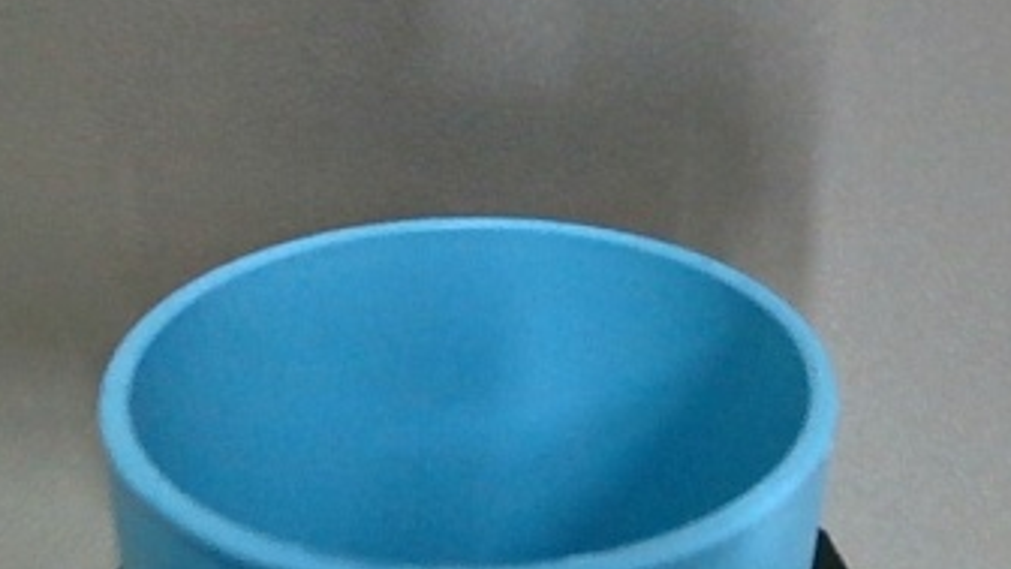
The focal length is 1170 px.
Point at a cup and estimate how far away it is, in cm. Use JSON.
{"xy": [473, 483], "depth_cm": 16.3}
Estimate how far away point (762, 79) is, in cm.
17.4
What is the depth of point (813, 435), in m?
0.117
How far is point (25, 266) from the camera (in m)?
0.165
